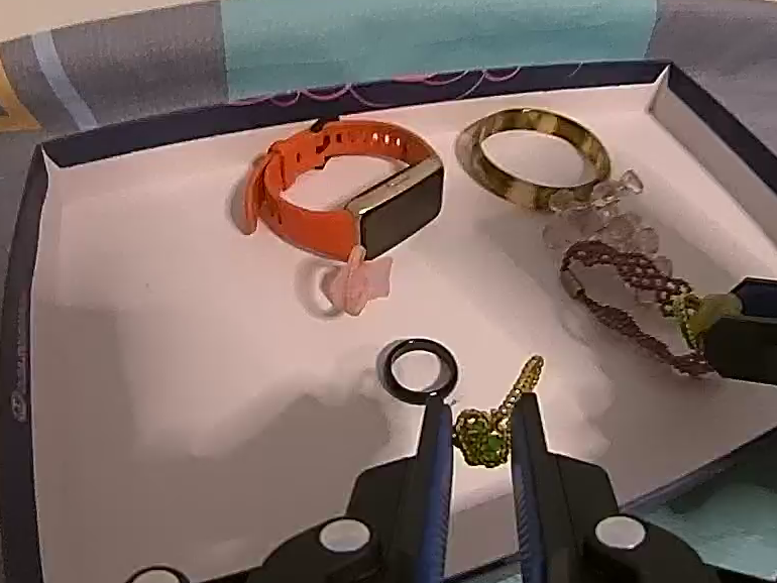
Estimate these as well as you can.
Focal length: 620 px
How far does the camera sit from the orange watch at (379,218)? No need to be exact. 0.20 m
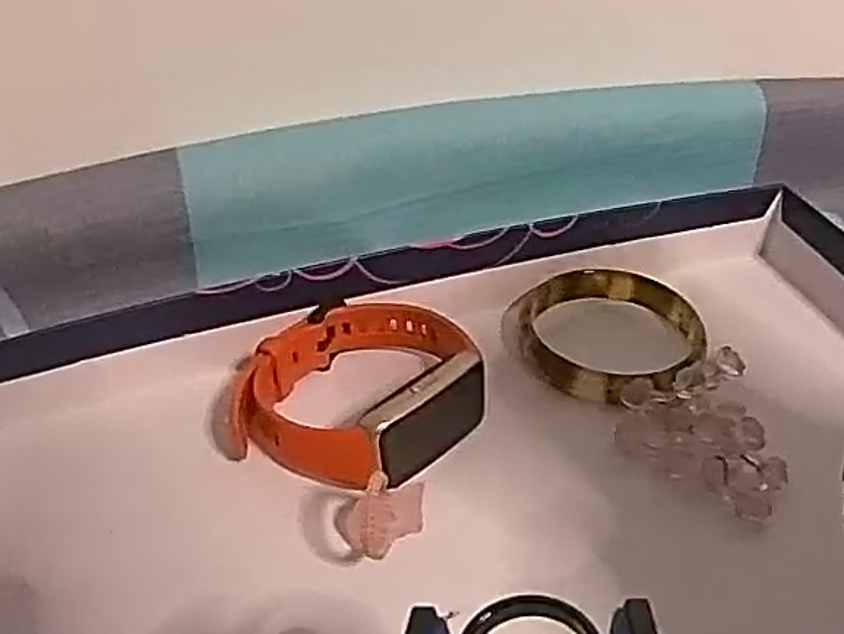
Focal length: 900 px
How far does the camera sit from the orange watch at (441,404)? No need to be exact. 0.24 m
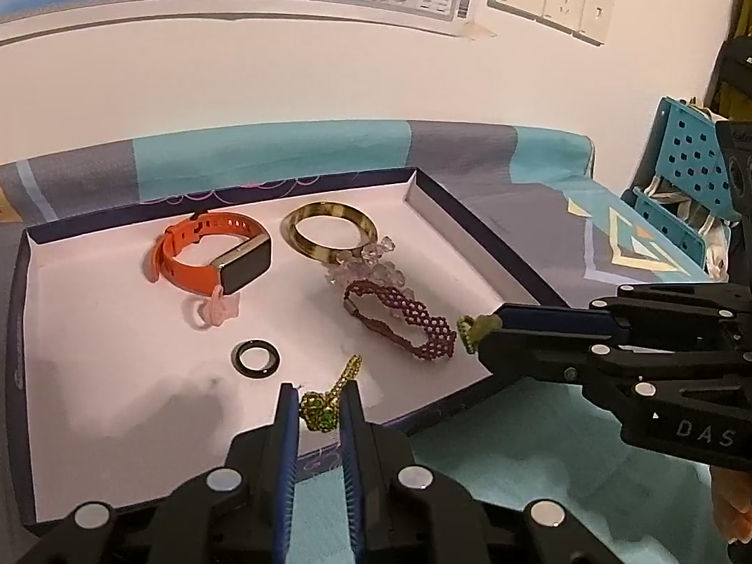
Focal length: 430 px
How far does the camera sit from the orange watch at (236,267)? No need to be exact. 0.24 m
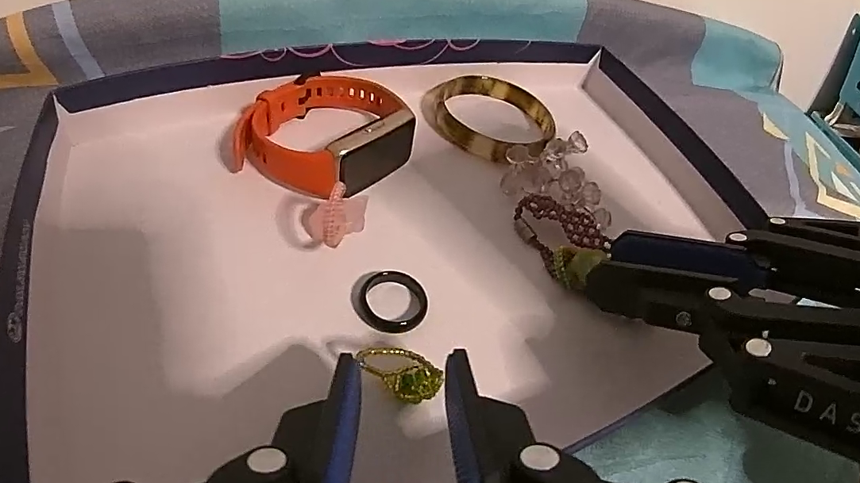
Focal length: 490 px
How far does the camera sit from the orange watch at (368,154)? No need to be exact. 0.18 m
